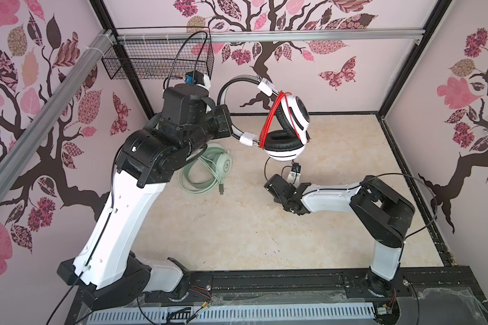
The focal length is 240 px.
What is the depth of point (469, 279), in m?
0.777
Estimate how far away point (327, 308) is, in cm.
72.4
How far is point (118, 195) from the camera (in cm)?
36.6
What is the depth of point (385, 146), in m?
1.112
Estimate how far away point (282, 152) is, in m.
0.537
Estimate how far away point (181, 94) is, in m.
0.379
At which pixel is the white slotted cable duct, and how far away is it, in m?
(366, 311), 0.720 m
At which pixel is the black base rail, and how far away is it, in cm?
(265, 289), 76.4 cm
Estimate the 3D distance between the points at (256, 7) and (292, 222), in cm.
79.1
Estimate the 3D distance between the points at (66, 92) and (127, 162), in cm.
48.3
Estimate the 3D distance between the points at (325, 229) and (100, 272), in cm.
71.5
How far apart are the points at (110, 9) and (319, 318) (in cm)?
122.2
